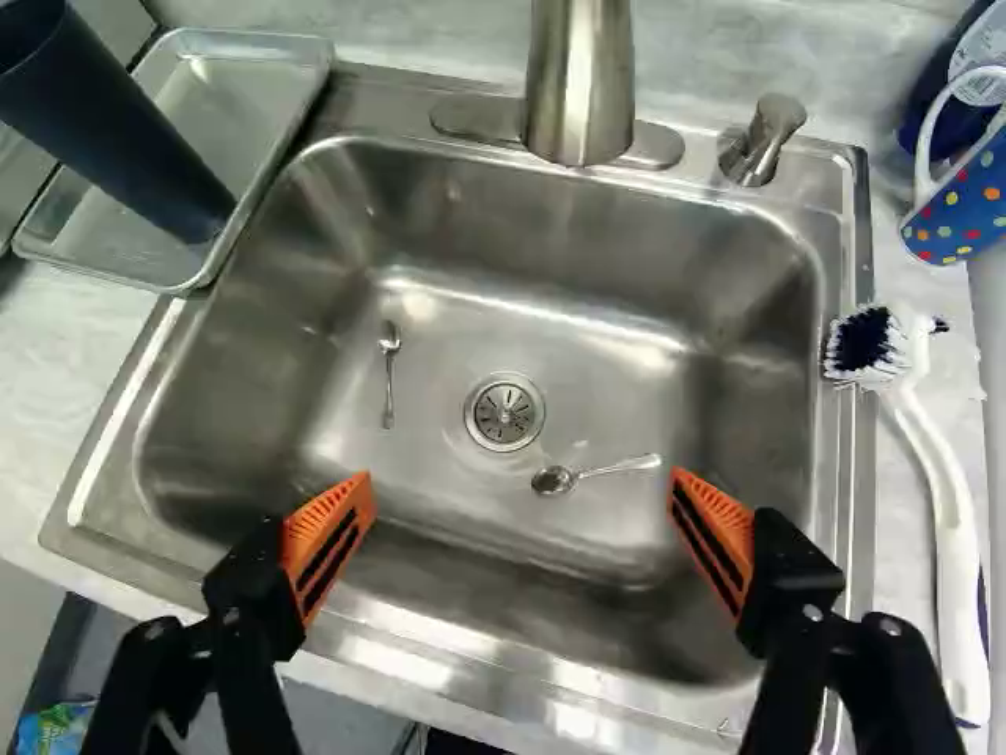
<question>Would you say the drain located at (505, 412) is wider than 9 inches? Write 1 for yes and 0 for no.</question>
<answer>0</answer>
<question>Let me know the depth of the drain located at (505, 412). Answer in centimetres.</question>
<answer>Approximately 54.1 centimetres</answer>
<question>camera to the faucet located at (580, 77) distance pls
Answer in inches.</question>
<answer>Approximately 5.9 inches</answer>
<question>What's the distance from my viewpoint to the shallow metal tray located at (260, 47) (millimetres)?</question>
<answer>Approximately 420 millimetres</answer>
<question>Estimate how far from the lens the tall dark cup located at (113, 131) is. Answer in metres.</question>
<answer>Approximately 0.254 metres</answer>
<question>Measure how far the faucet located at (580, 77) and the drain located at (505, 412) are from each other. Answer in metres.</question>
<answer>Approximately 0.424 metres</answer>
